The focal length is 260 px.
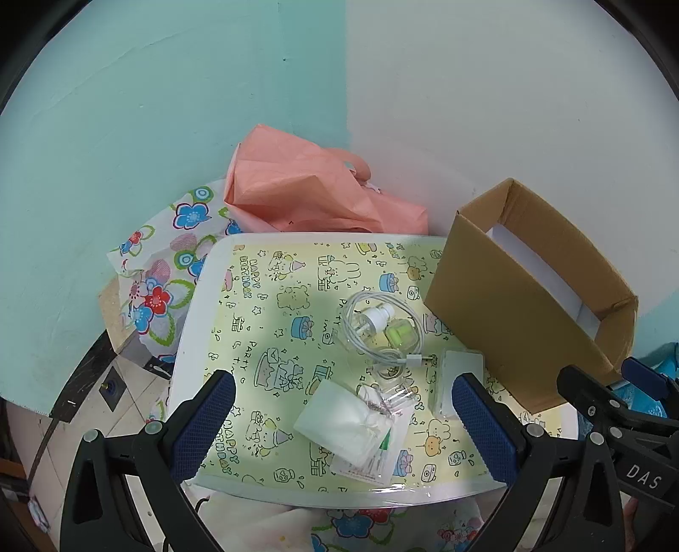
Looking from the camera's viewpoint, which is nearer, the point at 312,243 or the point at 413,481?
the point at 413,481

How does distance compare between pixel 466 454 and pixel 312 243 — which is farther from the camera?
pixel 312 243

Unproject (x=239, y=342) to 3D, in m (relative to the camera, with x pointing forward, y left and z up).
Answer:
(0.323, 0.134, -0.074)

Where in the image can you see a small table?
(272, 263)

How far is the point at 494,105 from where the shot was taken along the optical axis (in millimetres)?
283

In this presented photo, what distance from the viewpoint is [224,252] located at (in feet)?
1.263

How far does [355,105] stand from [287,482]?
529 mm

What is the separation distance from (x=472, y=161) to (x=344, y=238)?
280 millimetres

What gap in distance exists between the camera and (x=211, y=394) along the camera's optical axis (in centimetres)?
8.5

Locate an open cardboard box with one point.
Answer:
[531,293]

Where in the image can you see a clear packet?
(374,459)

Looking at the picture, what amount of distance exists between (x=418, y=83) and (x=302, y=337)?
402mm

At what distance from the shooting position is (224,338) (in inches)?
12.80

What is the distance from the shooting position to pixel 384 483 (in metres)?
0.237

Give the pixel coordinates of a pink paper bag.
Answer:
(306,191)

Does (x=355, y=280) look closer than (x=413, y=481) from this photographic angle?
No

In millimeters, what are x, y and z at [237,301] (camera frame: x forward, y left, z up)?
(349, 147, -20)

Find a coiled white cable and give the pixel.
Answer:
(384, 329)

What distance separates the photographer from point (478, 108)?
29.8 cm

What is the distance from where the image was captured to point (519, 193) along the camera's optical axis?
274 millimetres

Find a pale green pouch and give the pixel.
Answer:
(340, 421)

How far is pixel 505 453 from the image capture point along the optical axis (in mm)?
60

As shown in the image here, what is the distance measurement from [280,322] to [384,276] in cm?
16.0
